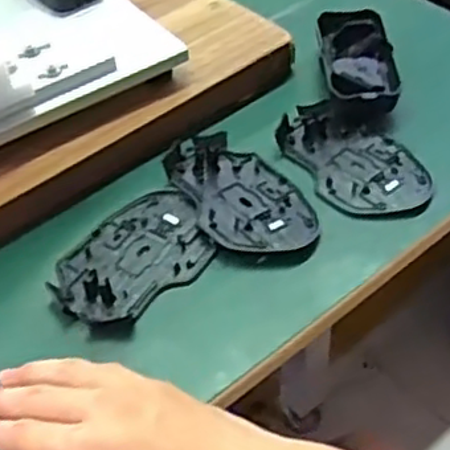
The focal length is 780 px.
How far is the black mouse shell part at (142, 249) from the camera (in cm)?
48.3
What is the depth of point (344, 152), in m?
0.53
